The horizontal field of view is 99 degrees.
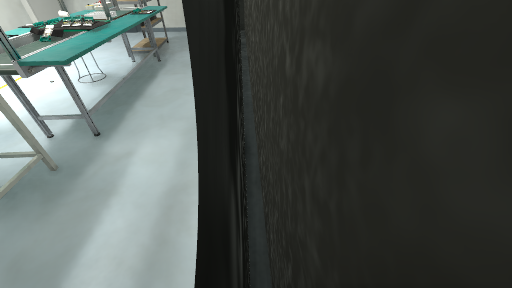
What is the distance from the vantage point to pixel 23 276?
42.17 inches

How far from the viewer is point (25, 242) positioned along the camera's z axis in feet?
3.950

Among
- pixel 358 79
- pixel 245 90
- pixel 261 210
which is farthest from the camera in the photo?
pixel 245 90

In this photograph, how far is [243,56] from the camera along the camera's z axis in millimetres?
3728

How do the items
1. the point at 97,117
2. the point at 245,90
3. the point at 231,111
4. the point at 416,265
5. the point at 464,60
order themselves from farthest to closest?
1. the point at 245,90
2. the point at 97,117
3. the point at 416,265
4. the point at 464,60
5. the point at 231,111

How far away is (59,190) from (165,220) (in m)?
0.824

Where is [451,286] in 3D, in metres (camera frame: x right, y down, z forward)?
(0.094, 0.068, 0.105)

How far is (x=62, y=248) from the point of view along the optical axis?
3.864 feet

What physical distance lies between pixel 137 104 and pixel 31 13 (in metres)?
3.652

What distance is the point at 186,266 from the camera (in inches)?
43.52

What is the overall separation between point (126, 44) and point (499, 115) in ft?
13.632

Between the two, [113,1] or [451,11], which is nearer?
[451,11]

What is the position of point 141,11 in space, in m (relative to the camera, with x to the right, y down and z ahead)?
(-1.409, -1.631, 2.698)

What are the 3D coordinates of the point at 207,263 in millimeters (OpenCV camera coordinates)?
(-5, 12, 22)

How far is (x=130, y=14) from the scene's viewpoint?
2568 millimetres

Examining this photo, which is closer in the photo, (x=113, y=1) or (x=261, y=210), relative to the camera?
(x=261, y=210)

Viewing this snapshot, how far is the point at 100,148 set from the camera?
1831 mm

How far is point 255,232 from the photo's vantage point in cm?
124.7

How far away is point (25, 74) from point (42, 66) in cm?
9.8

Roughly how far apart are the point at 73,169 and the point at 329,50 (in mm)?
2035

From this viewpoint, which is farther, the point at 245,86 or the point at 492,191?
the point at 245,86

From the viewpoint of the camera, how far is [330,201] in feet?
0.834

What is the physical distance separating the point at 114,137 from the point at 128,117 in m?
0.336
